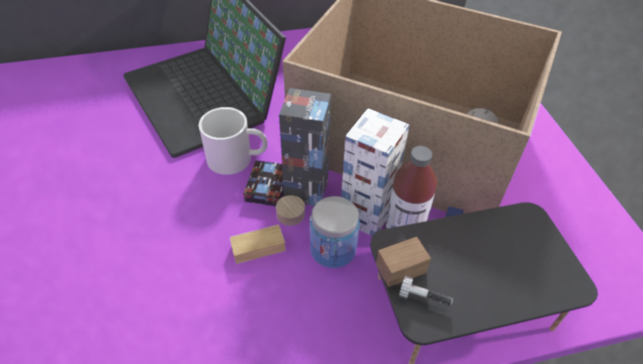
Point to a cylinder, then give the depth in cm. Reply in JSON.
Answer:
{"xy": [290, 210], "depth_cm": 88.4}

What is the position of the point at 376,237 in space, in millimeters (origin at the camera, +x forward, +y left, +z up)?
(742, -80, -81)

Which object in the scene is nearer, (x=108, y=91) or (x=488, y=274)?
(x=488, y=274)

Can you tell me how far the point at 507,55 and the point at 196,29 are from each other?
0.74m

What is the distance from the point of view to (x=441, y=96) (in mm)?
1110

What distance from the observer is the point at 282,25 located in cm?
131.6

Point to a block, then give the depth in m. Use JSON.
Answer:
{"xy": [403, 261], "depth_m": 0.675}

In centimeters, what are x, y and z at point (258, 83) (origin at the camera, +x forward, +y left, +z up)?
(104.1, 12.9, 20.2)

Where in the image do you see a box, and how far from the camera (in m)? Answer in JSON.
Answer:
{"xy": [265, 183], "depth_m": 0.920}

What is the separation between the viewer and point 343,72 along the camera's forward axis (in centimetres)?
113.6

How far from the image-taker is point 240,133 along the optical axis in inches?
35.87

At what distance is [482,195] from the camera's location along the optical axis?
2.779ft

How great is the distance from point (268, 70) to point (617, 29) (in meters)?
2.17

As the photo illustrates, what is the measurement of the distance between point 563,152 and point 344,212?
0.52 meters

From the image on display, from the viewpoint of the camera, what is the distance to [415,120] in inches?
31.48

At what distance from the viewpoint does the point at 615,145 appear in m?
1.93

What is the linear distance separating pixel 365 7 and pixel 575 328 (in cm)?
70.1

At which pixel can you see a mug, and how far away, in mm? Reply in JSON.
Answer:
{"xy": [231, 148], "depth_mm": 919}

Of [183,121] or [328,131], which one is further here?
[183,121]

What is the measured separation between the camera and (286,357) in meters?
0.73
